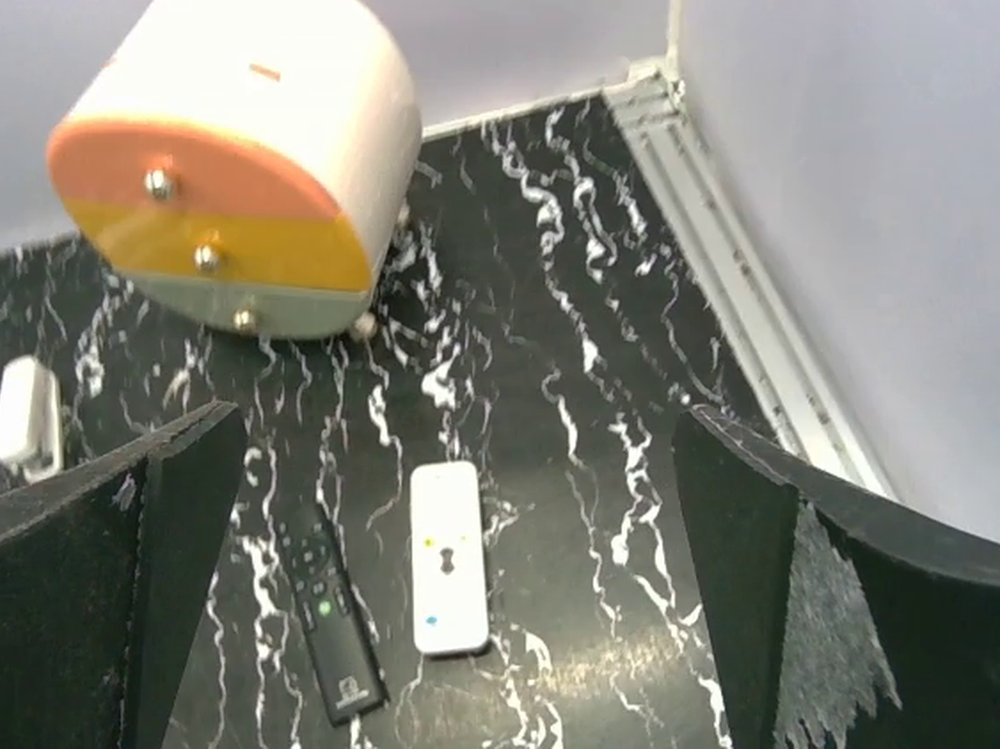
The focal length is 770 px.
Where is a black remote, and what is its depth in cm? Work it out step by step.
Position in the image: (345, 661)
Endpoints: (300, 621), (356, 604)
Span in the image = sqrt((356 - 300)^2 + (621 - 604)^2) = 59 px
Actual span ≈ 4.1 cm
Distance = focal length * actual span / span in the image = 770 * 4.1 / 59 = 53.5 cm
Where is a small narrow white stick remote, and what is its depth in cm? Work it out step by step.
Position in the image: (448, 588)
Endpoints: (440, 464), (453, 652)
Span in the image = sqrt((453 - 440)^2 + (652 - 464)^2) = 188 px
Actual span ≈ 13.1 cm
Distance = focal length * actual span / span in the image = 770 * 13.1 / 188 = 53.7 cm
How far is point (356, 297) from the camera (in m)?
0.579
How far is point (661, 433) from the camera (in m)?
0.589
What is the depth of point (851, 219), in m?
0.529
